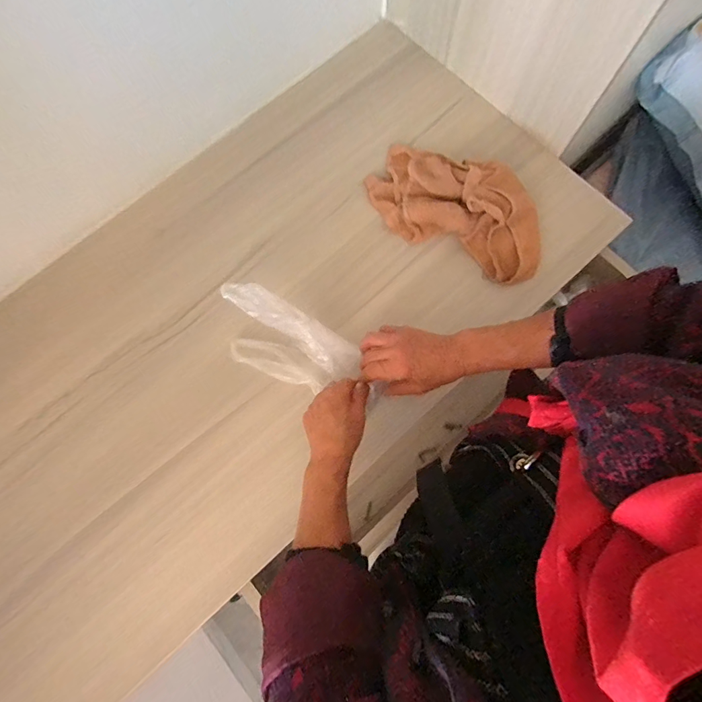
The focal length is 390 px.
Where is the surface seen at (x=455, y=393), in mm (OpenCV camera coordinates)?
(167, 67, 621)

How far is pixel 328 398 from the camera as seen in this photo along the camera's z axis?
455 mm

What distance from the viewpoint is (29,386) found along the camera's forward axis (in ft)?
1.762

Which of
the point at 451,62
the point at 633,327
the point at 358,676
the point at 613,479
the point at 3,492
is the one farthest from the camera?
the point at 451,62

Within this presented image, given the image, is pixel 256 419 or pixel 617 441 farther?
pixel 256 419

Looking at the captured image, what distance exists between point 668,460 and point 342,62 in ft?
2.400

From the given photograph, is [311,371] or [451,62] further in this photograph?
[451,62]

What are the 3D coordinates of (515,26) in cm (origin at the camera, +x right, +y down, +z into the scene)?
(22.2, -43.8, 52.6)

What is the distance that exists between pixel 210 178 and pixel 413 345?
439 mm

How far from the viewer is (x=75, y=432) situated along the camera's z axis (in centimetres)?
54.0

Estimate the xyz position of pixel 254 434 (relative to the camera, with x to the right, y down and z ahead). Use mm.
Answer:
(-129, 111, 520)

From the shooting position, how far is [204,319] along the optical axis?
55.8 centimetres

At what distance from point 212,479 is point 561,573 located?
0.441 m

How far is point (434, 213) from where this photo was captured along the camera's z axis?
0.567 m

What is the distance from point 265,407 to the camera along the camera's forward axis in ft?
1.719

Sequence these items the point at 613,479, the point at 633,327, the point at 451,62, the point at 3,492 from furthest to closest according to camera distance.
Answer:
1. the point at 451,62
2. the point at 3,492
3. the point at 633,327
4. the point at 613,479

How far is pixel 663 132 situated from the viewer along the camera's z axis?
0.628 meters

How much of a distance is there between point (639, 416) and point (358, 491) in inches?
18.77

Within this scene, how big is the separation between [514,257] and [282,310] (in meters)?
0.333

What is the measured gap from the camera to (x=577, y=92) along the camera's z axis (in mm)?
534

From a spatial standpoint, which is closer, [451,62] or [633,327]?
[633,327]

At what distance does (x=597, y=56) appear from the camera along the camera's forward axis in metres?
0.489

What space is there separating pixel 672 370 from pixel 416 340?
10.09 inches
